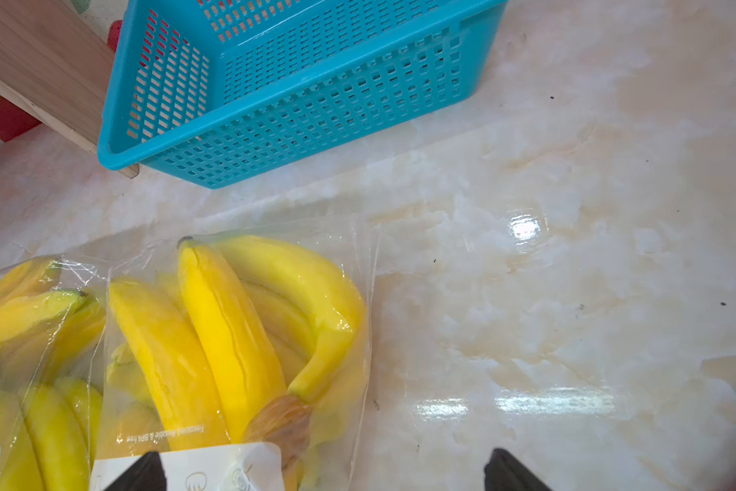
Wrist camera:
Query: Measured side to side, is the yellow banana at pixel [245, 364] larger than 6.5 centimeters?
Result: No
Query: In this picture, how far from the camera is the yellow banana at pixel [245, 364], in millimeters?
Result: Roughly 183 millimeters from the viewpoint.
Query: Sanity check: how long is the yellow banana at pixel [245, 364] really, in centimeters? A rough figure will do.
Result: That's around 11 centimeters.
